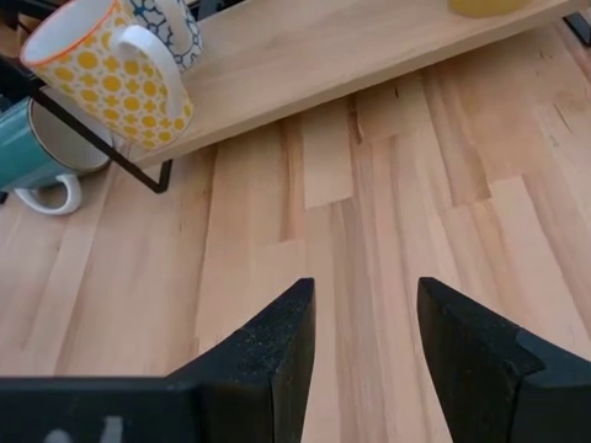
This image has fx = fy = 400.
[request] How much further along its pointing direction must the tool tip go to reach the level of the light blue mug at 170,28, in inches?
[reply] 12.5 in
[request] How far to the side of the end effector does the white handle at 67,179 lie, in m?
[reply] Left by 0.293 m
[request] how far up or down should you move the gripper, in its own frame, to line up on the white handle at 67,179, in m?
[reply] Down by 0.048 m
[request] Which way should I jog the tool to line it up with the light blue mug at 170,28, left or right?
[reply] Left
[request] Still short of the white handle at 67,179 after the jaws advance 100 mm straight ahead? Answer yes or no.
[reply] Yes
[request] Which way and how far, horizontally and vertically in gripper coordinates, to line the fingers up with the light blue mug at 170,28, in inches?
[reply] Left by 6.4 in; up by 3.8 in
